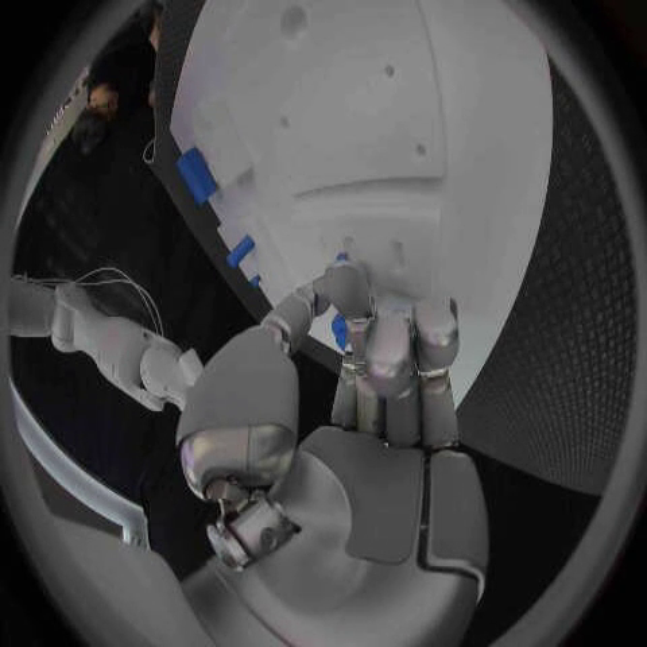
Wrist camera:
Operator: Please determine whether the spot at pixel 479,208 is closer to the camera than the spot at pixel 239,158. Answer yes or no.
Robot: yes
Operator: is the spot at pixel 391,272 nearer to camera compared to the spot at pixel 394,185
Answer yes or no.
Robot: no
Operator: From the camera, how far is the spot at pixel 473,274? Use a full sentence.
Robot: The depth of the spot at pixel 473,274 is 8.8 centimeters.
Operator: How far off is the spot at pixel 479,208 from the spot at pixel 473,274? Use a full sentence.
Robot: The spot at pixel 479,208 lies at a distance from the spot at pixel 473,274 of about 3.5 centimeters.
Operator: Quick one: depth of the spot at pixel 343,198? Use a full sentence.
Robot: The z-distance from the camera to the spot at pixel 343,198 is 11.3 centimeters.
